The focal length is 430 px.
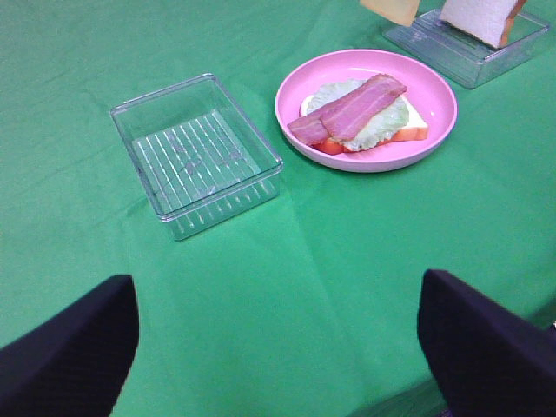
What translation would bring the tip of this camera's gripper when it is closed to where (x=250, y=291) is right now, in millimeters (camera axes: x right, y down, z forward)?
(-23, 62, 273)

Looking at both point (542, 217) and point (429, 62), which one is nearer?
point (542, 217)

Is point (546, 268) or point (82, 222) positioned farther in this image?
point (82, 222)

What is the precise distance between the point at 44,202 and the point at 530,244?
0.50m

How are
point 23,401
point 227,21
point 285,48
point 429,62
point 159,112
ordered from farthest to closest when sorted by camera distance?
point 227,21
point 285,48
point 429,62
point 159,112
point 23,401

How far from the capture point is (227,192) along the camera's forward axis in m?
0.41

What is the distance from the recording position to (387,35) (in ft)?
2.12

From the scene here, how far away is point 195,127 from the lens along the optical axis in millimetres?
547

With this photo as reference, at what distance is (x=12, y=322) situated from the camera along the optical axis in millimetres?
389

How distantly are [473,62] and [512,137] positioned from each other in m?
0.11

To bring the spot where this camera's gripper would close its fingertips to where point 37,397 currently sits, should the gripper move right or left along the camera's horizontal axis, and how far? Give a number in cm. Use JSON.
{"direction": "left", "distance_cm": 4.0}

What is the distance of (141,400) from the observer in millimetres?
339

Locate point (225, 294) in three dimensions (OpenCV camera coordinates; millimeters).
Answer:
(-46, 97, 393)

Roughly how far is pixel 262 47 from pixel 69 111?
11.50 inches

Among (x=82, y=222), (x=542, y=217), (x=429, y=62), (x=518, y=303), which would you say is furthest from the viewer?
(x=429, y=62)

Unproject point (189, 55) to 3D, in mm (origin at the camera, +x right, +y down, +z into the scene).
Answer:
(-132, -205, 657)

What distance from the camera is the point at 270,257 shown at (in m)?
0.41

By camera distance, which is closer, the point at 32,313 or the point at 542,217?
the point at 32,313

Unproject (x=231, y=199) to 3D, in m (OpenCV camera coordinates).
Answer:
(-0.045, 0.010, 0.432)

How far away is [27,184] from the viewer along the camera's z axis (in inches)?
19.68

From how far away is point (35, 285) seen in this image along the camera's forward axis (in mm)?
412

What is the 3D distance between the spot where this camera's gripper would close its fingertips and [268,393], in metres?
0.25

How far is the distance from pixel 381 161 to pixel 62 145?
15.37 inches

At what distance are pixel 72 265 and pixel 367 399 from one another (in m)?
0.30

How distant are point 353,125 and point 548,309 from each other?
0.840 ft

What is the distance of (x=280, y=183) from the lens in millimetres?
477

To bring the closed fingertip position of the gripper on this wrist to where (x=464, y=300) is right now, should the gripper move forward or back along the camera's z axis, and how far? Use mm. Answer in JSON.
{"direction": "back", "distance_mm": 23}
